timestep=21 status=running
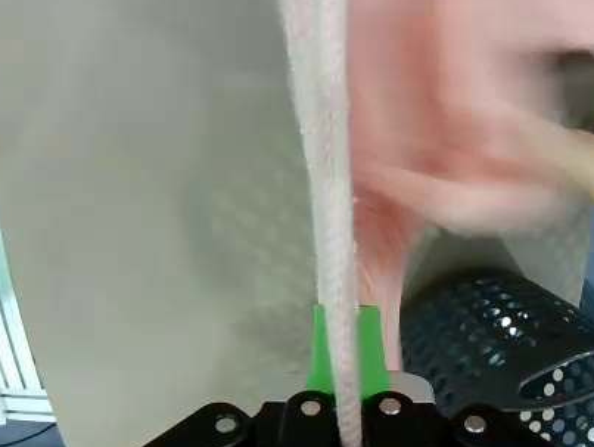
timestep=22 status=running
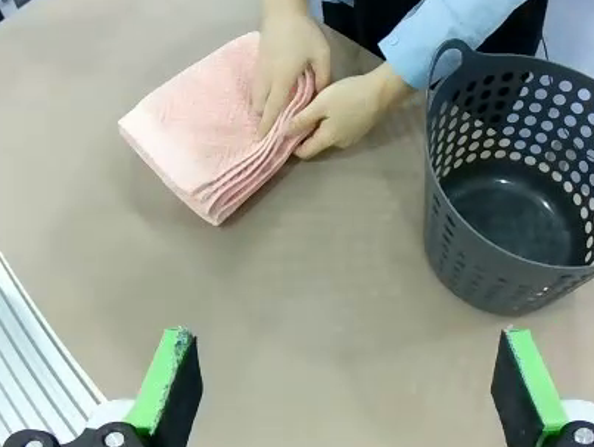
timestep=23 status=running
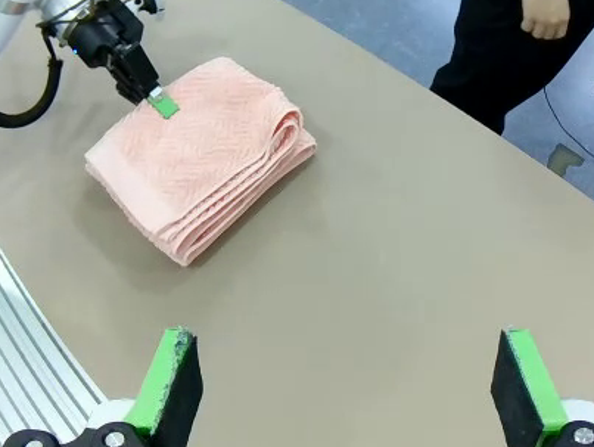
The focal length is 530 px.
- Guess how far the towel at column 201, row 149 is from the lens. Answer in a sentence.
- The distance between the lens and the towel at column 201, row 149 is 64.6 centimetres.
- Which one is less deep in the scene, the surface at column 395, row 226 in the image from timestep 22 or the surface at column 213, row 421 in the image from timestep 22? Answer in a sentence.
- Between the surface at column 395, row 226 in the image from timestep 22 and the surface at column 213, row 421 in the image from timestep 22, the one that comes first in depth is the surface at column 213, row 421 in the image from timestep 22.
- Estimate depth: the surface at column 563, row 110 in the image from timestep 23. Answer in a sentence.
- The surface at column 563, row 110 in the image from timestep 23 lies at roughly 174.2 centimetres from the camera.
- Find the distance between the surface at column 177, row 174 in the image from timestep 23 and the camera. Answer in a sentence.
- The surface at column 177, row 174 in the image from timestep 23 lies at roughly 63.0 centimetres from the camera.
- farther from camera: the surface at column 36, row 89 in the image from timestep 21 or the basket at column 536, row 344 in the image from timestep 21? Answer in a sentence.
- Between the surface at column 36, row 89 in the image from timestep 21 and the basket at column 536, row 344 in the image from timestep 21, the greater distance from the camera belongs to the surface at column 36, row 89 in the image from timestep 21.
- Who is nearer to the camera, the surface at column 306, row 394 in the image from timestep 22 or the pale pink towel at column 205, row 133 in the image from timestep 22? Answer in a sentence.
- For the surface at column 306, row 394 in the image from timestep 22 versus the pale pink towel at column 205, row 133 in the image from timestep 22, closer to the camera is the surface at column 306, row 394 in the image from timestep 22.
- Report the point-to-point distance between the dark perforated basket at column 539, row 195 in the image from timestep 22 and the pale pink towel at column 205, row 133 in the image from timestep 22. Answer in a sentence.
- The dark perforated basket at column 539, row 195 in the image from timestep 22 and the pale pink towel at column 205, row 133 in the image from timestep 22 sit about 43.2 centimetres from each other.
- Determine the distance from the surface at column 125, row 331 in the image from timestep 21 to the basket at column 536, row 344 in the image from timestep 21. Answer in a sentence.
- The segment joining the surface at column 125, row 331 in the image from timestep 21 and the basket at column 536, row 344 in the image from timestep 21 has a length of 36.9 centimetres.
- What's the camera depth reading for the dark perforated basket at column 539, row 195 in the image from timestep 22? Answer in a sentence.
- The z-distance from the camera to the dark perforated basket at column 539, row 195 in the image from timestep 22 is 63.2 centimetres.
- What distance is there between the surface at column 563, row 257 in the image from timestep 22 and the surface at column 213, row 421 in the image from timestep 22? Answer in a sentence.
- The surface at column 213, row 421 in the image from timestep 22 lies at a distance from the surface at column 563, row 257 in the image from timestep 22 of about 45.4 centimetres.
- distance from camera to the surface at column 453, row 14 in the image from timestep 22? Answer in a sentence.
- The distance between the lens and the surface at column 453, row 14 in the image from timestep 22 is 54.8 centimetres.
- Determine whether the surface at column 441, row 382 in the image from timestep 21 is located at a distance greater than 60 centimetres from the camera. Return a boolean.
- false
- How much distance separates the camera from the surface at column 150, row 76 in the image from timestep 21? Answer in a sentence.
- The camera sees the surface at column 150, row 76 in the image from timestep 21 at a depth of 42.4 centimetres.
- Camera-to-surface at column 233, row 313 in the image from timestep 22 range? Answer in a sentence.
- The camera is separated from the surface at column 233, row 313 in the image from timestep 22 by 60.6 centimetres.
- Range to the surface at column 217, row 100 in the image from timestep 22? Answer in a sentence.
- The depth of the surface at column 217, row 100 in the image from timestep 22 is 67.8 centimetres.
